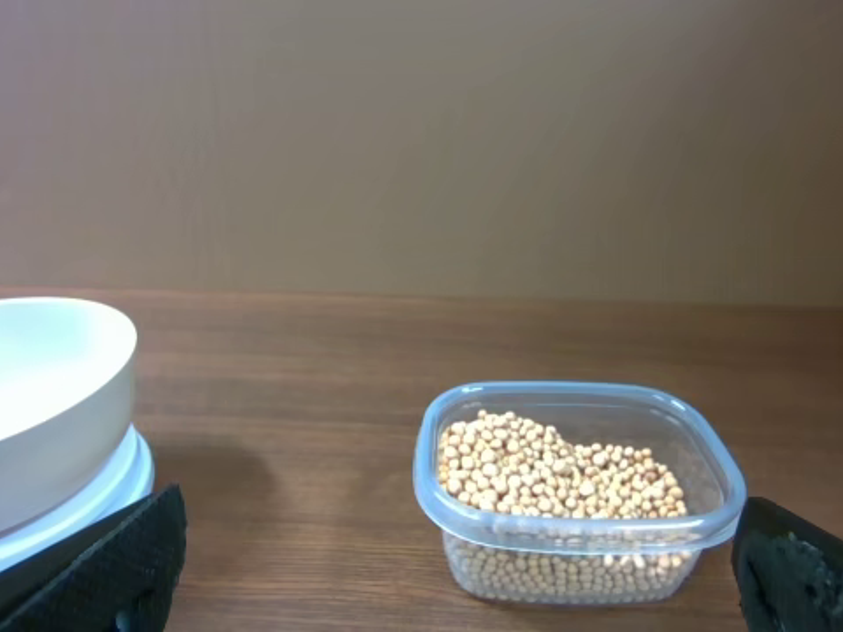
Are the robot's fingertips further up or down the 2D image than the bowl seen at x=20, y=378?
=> The robot's fingertips are further down in the 2D image.
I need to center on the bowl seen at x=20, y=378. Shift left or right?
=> Left.
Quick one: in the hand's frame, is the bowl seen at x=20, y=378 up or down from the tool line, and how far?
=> The gripper should go 113 mm down.
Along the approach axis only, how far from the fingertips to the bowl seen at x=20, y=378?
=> It's 234 mm.
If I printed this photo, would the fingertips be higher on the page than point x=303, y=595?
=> Yes.
